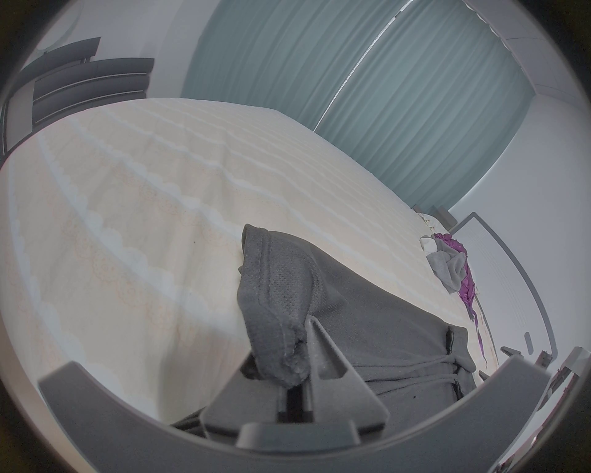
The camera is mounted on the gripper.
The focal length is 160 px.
How far would I have to move to get from the surface at x=353, y=176 to the surface at x=378, y=155 in a straight line?
around 1.023 m
What's the camera's distance to the surface at x=163, y=334?
around 0.071 m
Who's farther from the camera here, the surface at x=379, y=183 or the surface at x=279, y=162?
the surface at x=379, y=183
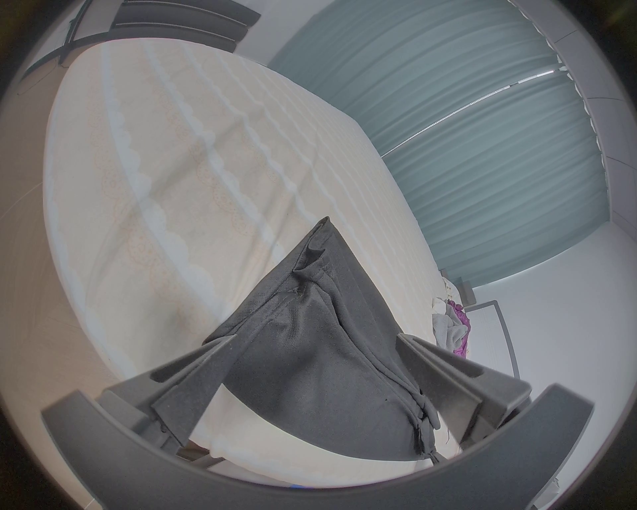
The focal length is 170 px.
How far would I have to move to get from the surface at x=425, y=116 to the surface at x=211, y=279 in a straight line?
around 1.752 m
What's the camera's distance to the surface at x=209, y=139?
around 0.136 m
Who's farther from the camera here, the surface at x=438, y=313 or the surface at x=183, y=232?
the surface at x=438, y=313
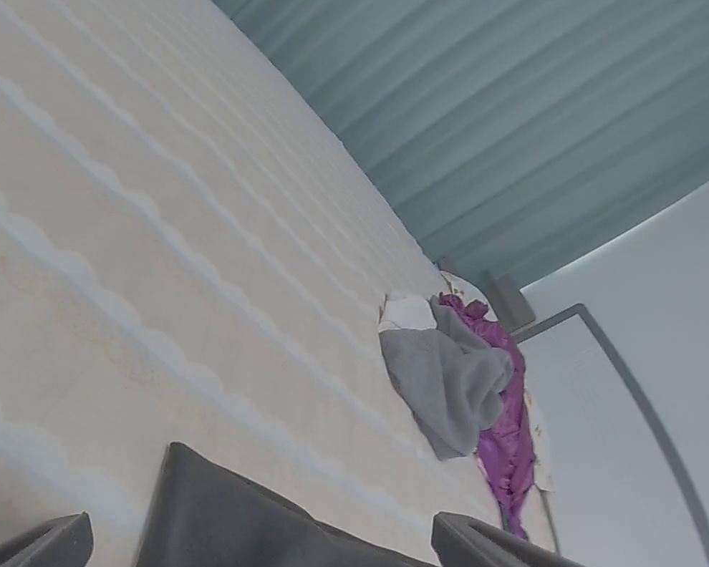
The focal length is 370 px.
How far would I have to move to get from the surface at x=423, y=57 to the surface at x=225, y=122 in a straight line?
around 1.205 m
What's the camera's distance to the surface at x=349, y=555?
around 0.168 m
Who's farther from the camera here, the surface at x=225, y=122 or the surface at x=183, y=437?
the surface at x=225, y=122
